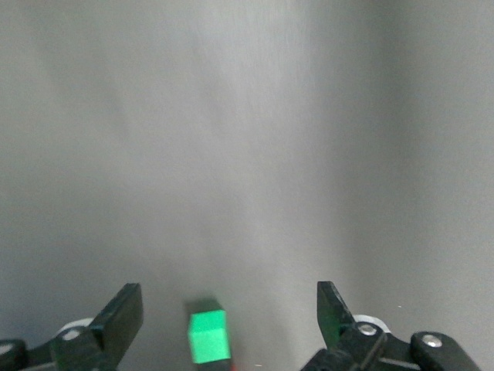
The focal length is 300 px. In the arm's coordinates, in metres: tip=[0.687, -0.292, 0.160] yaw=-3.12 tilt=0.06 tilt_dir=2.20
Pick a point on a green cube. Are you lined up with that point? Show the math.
Green cube: pixel (208, 336)
Going straight down, the gripper lands at: (234, 224)
Offset right in the picture ≈ -0.028 m
Offset up in the picture ≈ -0.103 m
Picture right, in the arm's axes = (cos(yaw), sin(yaw)) = (cos(-3.12), sin(-3.12)) = (-1.000, -0.022)
Picture up, in the arm's axes = (-sin(yaw), cos(yaw)) = (0.022, -1.000)
Move = offset right · picture right + offset up · picture up = -0.028 · (-1.000, -0.022) + (-0.103) · (0.022, -1.000) = (0.026, 0.104) m
Target = tip + move = (0.687, -0.292) + (0.026, 0.104) = (0.713, -0.188) m
Length of the move = √(0.026² + 0.104²) = 0.107 m
Lined up (within 0.02 m)? 0.107 ≥ 0.02, so no
